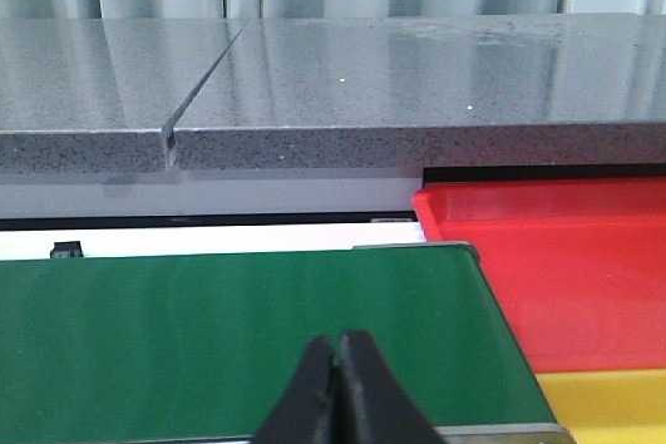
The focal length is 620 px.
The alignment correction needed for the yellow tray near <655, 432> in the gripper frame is 17.0 cm right and 15.8 cm down.
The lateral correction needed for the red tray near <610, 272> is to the right.
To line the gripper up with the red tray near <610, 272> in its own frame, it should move 21.1 cm right and 14.2 cm down.
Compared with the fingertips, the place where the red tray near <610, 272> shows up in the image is higher.
